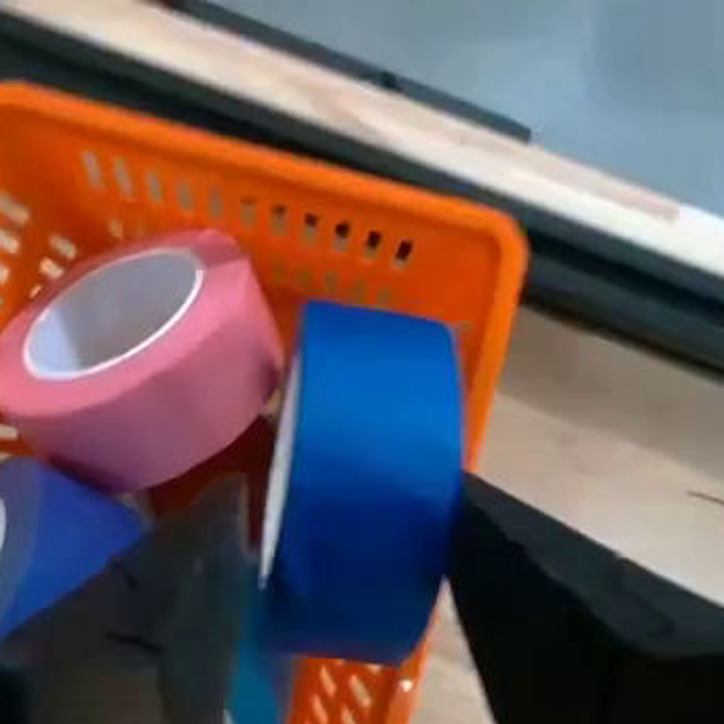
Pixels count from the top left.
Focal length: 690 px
Suppose the pink roll at (136,366) slid a tiny bit left within the picture. Would its on-screen distance from the blue tape roll at (366,471) grow?

yes

A robot computes the horizontal offset from the pink roll at (136,366) to the blue tape roll at (366,471) in image pixels, with x increasing rightward. Is that offset negative or positive?

positive

If you pull the orange bin at (74,176) toward the centre of the photo, on which side of it are you, right or left?

right

